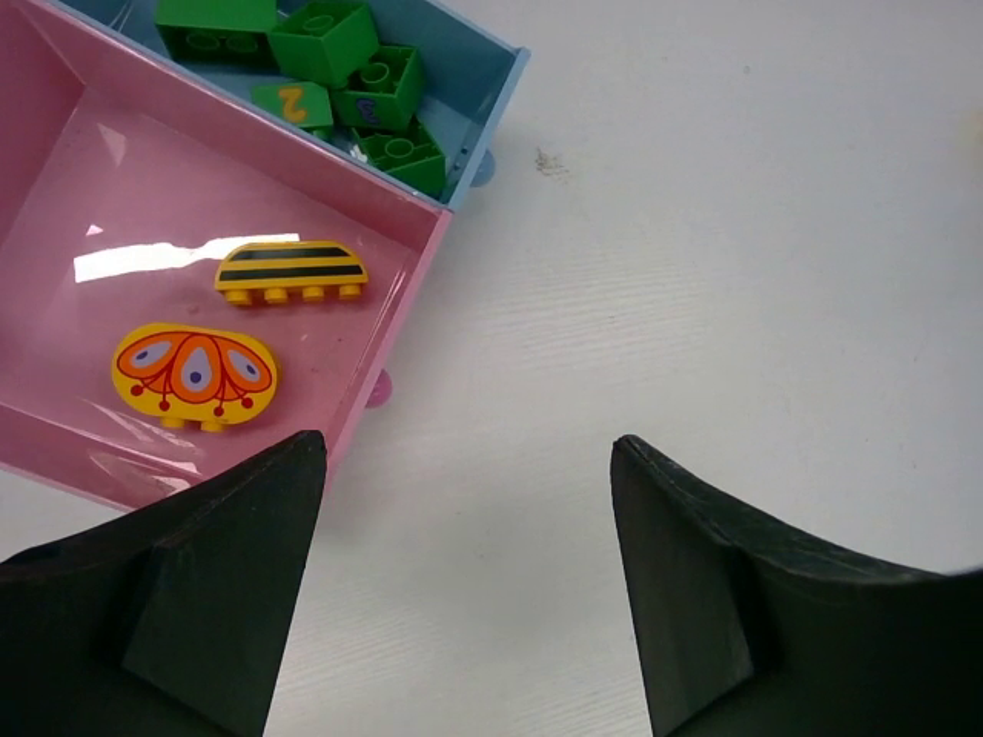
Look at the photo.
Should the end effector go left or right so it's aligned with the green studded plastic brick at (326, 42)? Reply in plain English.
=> Left, as far as I can tell.
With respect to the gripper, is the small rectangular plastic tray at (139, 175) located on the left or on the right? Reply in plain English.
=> It's left for the small rectangular plastic tray at (139, 175).
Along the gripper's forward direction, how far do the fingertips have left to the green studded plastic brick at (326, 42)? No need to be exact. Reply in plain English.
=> 17 centimeters forward.
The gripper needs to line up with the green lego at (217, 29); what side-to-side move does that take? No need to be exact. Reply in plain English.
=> 10 centimeters left, roughly.
